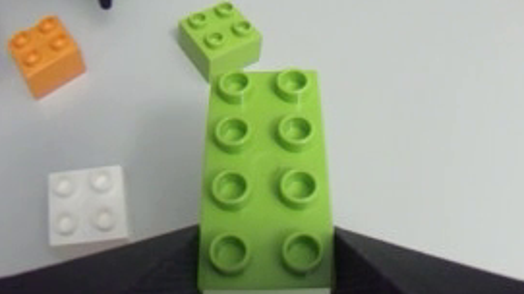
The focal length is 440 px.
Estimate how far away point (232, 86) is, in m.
0.12
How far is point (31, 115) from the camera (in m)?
0.20
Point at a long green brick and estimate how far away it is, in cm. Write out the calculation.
Location: (265, 213)
Endpoints: (203, 179), (327, 179)
Span in the image = 327 - 203 = 124 px
True span ≈ 3.0 cm
Depth = focal length * true span / span in the image = 440 * 3.0 / 124 = 10.6 cm
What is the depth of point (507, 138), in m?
0.23
